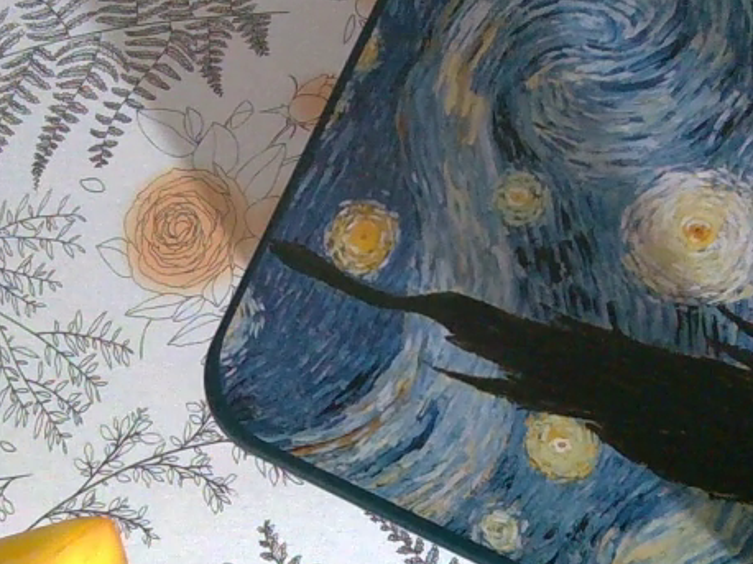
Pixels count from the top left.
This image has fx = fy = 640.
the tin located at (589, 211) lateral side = right
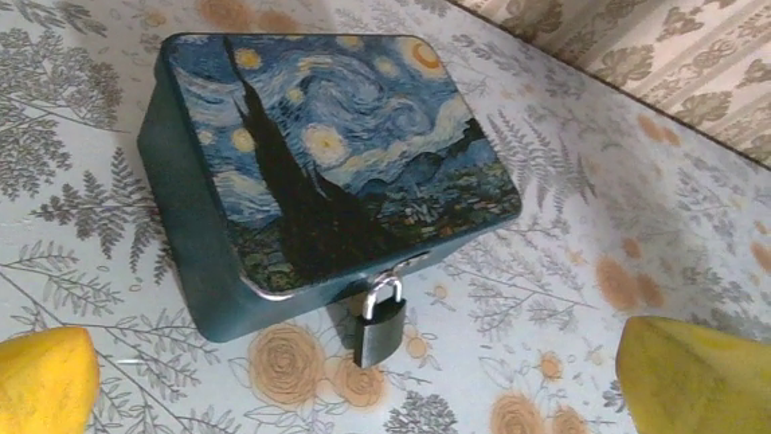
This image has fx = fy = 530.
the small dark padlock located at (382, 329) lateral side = right
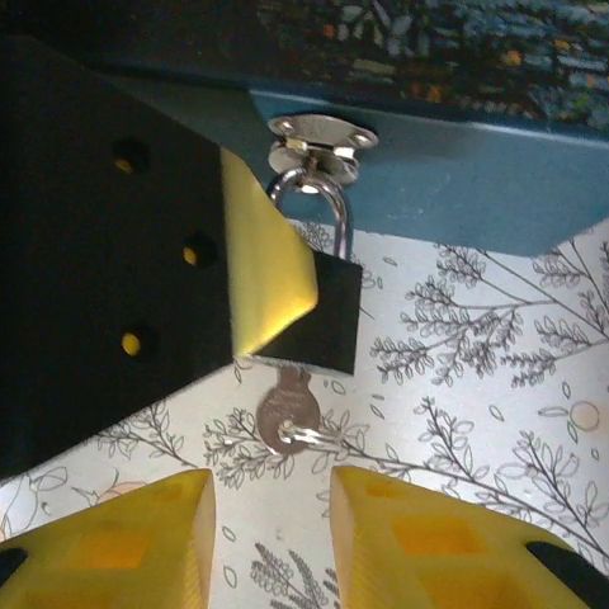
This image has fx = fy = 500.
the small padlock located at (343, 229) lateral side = right
